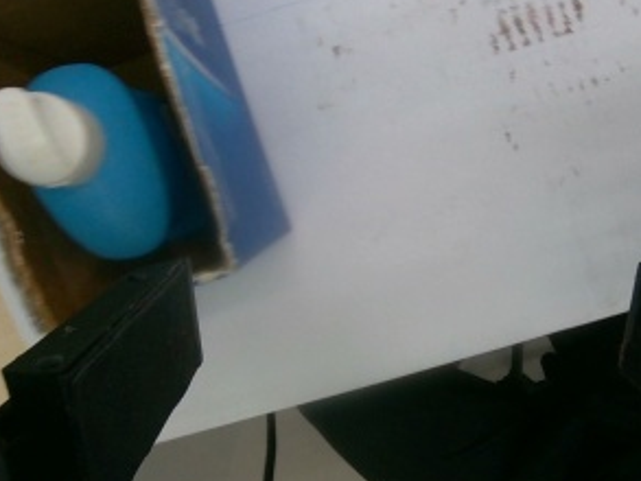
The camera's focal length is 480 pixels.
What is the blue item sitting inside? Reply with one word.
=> Box
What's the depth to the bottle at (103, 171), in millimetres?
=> about 193 millimetres
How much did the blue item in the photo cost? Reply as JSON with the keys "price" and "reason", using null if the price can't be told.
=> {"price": null, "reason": "The photo does not show what it cost."}
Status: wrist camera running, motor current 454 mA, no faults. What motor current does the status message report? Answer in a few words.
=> 454 mA
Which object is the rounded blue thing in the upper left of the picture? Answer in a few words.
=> A plastic bottle
